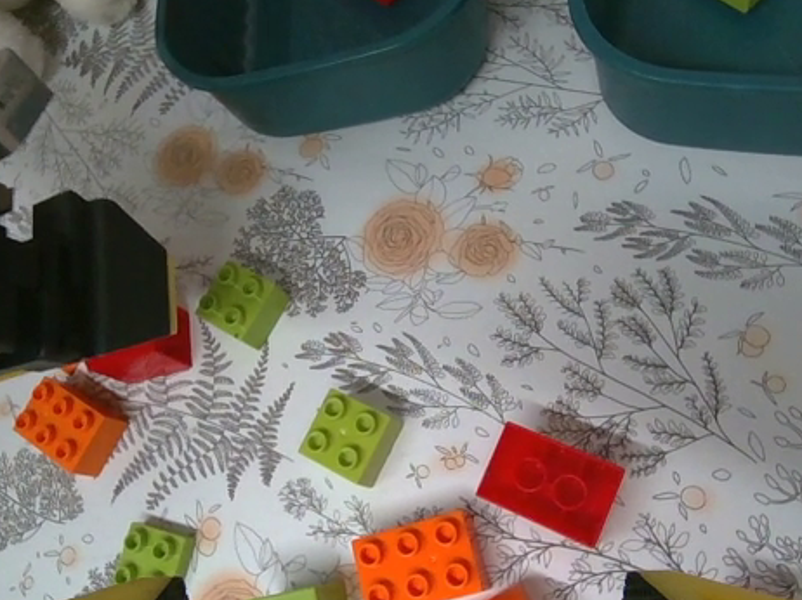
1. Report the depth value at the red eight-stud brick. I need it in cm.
25.6
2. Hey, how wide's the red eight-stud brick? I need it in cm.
3.1
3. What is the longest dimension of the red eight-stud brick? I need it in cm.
4.8
